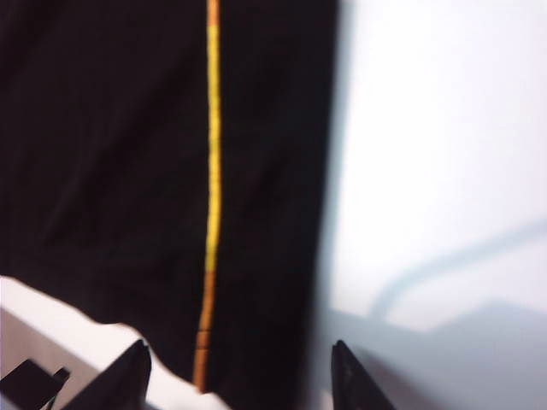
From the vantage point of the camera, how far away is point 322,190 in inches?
4.43

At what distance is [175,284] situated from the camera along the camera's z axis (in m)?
0.150

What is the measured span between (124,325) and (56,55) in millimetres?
125

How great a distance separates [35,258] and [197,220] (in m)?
0.132

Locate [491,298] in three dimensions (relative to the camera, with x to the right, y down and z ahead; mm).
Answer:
(51, 23, 93)

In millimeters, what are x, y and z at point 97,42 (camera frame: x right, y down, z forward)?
(-73, -65, 157)

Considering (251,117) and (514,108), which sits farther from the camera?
(251,117)

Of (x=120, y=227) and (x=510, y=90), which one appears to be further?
(x=120, y=227)

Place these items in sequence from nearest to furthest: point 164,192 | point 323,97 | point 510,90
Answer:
point 510,90
point 323,97
point 164,192

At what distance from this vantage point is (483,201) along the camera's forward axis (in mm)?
91

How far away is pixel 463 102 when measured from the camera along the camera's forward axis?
0.293 feet

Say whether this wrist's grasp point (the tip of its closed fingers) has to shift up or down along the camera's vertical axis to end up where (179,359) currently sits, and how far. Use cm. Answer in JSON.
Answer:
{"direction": "down", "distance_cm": 2.4}

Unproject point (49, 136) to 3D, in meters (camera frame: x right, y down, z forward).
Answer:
(-0.113, -0.033, 0.193)

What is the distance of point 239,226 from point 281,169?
0.025 meters

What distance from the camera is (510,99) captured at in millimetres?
84

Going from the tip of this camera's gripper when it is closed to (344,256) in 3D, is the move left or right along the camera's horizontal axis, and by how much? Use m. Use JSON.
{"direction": "right", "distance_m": 0.028}

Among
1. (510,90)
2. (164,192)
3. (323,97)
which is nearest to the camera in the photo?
(510,90)

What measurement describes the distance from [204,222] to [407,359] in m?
0.078

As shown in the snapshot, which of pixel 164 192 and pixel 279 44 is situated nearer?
pixel 279 44

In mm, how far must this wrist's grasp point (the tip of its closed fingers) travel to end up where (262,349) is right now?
37

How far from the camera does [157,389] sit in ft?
0.577

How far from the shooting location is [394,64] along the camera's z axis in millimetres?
96

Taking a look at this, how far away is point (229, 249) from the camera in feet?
0.432

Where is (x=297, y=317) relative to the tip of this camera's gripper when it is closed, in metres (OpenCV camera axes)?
(0.015, -0.001, 0.029)

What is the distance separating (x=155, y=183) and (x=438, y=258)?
105 mm

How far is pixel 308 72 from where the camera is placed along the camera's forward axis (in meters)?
0.108
